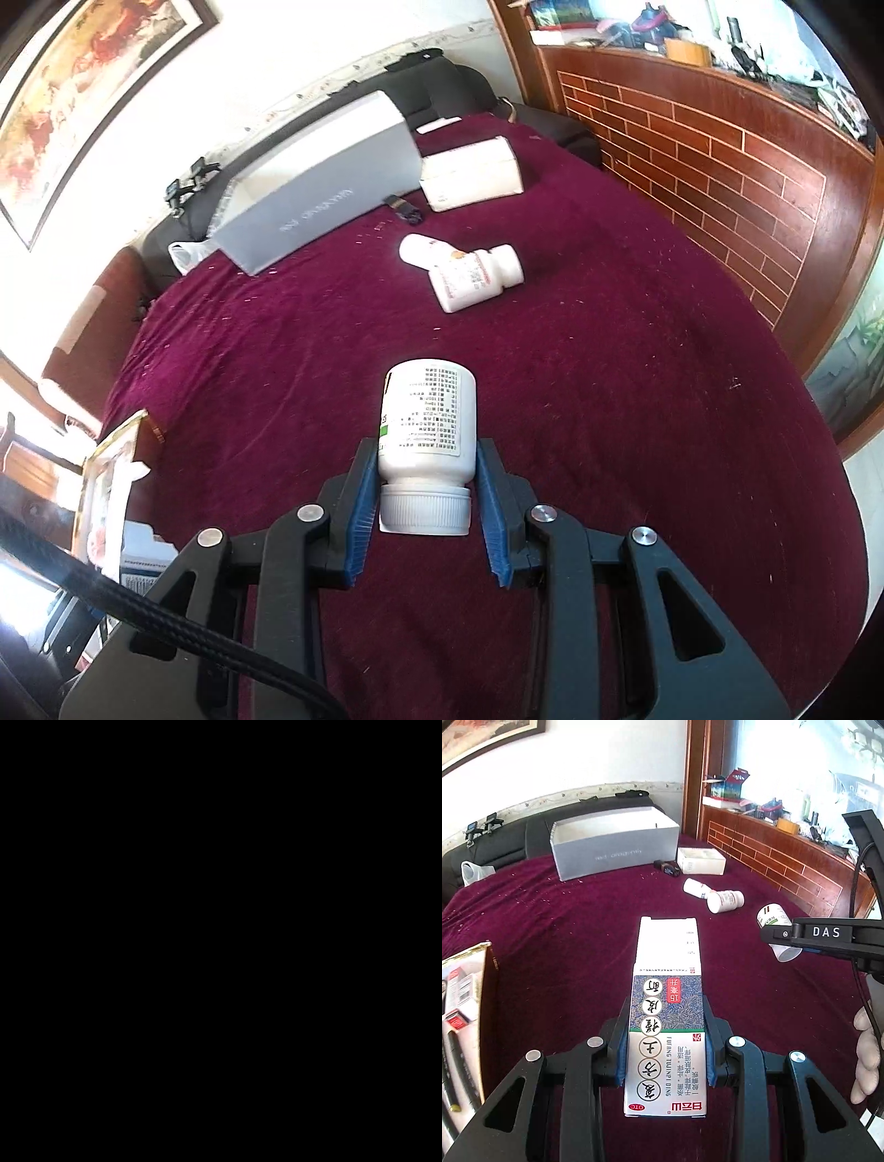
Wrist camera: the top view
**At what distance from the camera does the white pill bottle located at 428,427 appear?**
0.102 m

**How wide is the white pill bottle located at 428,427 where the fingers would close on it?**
0.031 m

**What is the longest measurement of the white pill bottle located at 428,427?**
0.056 m

